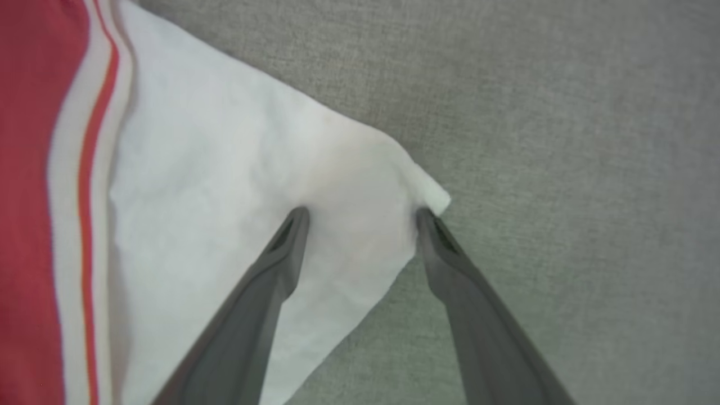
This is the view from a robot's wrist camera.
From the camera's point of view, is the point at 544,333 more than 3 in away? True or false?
True.

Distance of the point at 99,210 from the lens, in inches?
3.8 in.

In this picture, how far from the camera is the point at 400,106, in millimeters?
102 mm.

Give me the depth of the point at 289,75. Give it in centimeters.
9.7 cm.

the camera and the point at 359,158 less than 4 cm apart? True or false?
False.

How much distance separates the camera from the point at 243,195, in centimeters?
10.1 cm.

